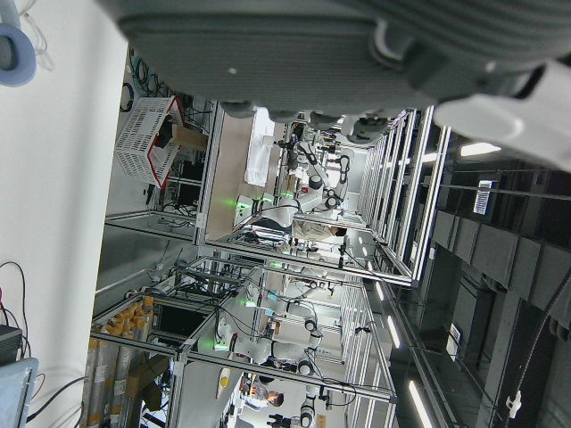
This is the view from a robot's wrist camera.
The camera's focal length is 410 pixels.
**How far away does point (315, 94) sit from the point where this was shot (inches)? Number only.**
4.2

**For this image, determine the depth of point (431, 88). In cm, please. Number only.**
9.0

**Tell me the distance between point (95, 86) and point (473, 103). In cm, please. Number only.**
104.2

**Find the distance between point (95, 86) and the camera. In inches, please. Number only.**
38.2

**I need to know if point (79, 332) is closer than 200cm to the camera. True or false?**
true

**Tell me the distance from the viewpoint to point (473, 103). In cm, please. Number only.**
9.3

